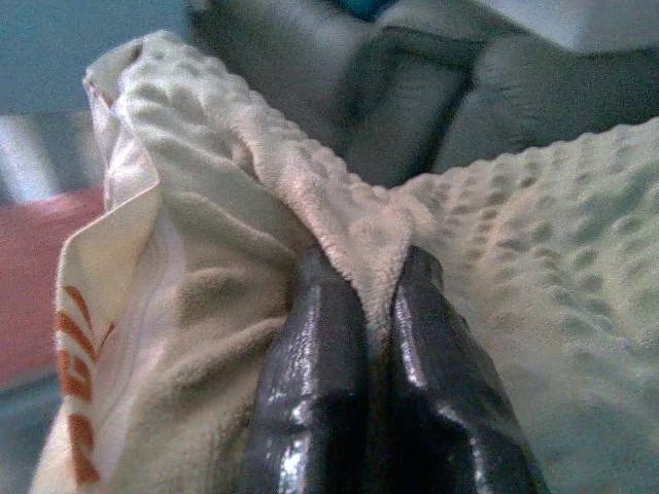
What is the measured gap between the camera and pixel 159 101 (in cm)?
13.7

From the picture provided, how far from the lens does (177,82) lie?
0.146 m

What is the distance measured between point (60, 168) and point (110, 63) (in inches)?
18.72

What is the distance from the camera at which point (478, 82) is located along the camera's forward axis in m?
0.661

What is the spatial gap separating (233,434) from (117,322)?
34mm

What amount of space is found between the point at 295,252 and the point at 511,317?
0.174 feet

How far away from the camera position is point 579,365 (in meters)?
0.084

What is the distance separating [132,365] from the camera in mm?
72

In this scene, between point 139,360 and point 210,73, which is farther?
point 210,73

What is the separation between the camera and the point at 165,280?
8.6cm

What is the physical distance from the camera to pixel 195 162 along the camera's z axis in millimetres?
111

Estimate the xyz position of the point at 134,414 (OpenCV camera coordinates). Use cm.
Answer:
(-3.1, 2.6, 6.4)

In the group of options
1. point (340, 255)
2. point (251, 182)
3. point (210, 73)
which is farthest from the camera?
point (210, 73)

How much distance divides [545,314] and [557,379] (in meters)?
0.019

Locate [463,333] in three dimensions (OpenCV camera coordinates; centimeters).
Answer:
(2.0, 1.3, 6.5)

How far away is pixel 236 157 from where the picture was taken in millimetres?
121

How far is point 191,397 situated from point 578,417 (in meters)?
0.069

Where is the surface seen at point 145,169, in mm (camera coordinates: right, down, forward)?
(-48, -20, 107)

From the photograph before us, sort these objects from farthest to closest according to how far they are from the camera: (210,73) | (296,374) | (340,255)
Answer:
1. (210,73)
2. (340,255)
3. (296,374)

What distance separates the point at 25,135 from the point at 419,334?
669 millimetres

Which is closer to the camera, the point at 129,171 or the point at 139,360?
the point at 139,360

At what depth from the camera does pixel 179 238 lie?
9.5 cm

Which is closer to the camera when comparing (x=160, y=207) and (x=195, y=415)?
(x=195, y=415)
